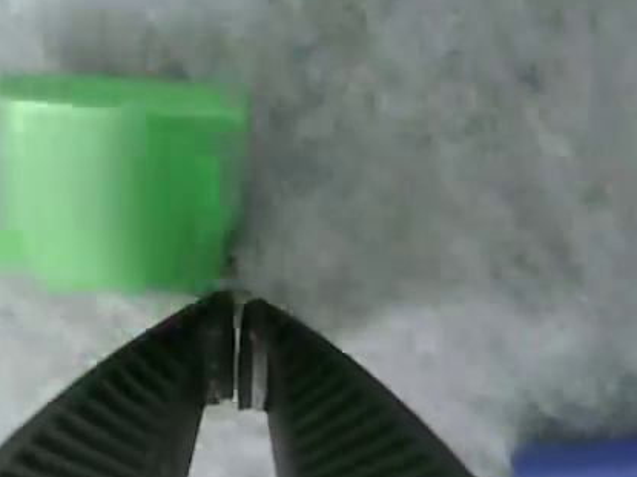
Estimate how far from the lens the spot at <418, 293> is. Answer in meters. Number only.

0.120

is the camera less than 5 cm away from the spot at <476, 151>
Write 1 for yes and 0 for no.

0

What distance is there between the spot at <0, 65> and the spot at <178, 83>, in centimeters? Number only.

3.2

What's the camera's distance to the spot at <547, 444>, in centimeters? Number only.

12.7

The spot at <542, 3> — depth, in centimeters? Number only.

10.5

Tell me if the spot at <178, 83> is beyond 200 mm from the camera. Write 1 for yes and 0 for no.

0

